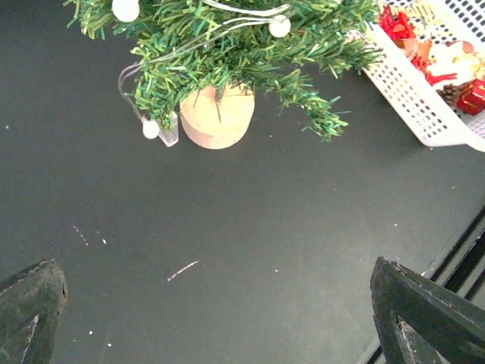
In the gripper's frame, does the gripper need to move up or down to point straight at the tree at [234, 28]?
Up.

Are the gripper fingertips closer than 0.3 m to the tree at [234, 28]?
Yes.

